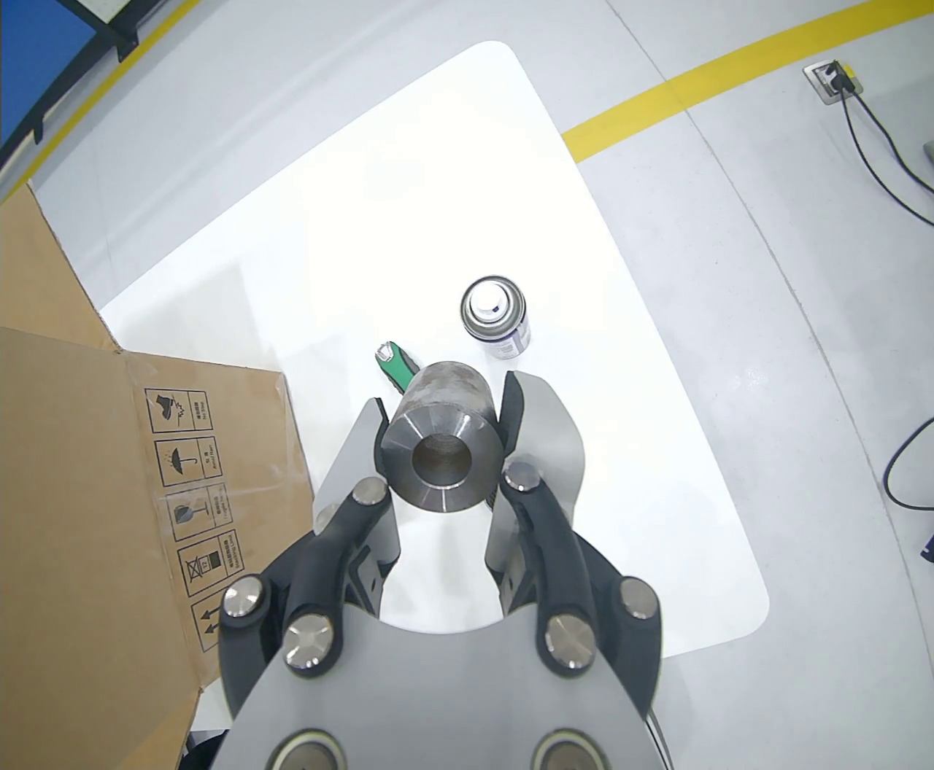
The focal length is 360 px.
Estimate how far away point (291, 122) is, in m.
1.151
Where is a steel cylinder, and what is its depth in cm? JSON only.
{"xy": [438, 452], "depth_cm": 10.4}
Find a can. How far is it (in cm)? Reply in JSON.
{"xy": [495, 316], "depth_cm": 22.6}
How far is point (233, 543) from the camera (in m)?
0.267
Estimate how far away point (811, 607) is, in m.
0.697
